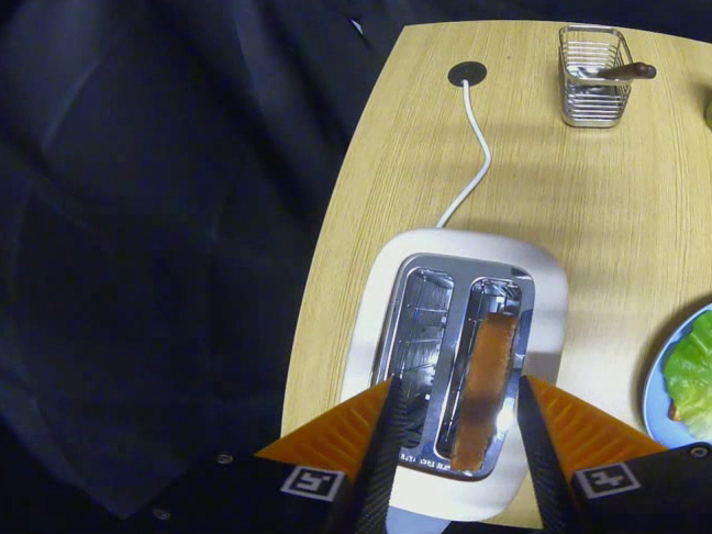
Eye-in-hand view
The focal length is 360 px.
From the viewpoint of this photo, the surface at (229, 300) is seven hundred nine millimetres away.
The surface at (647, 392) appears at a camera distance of two hundred thirty-five millimetres.
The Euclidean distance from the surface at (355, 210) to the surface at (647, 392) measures four hundred eleven millimetres.
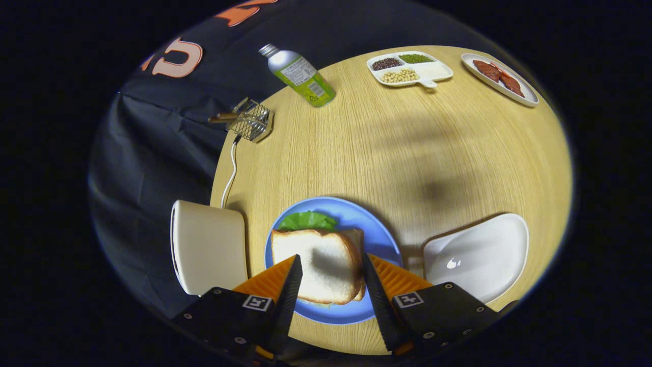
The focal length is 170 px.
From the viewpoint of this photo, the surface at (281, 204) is two hundred ninety-five millimetres away.
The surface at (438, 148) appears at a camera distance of one hundred seventy-seven millimetres.
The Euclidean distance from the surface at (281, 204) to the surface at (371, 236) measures one hundred eighty millimetres.
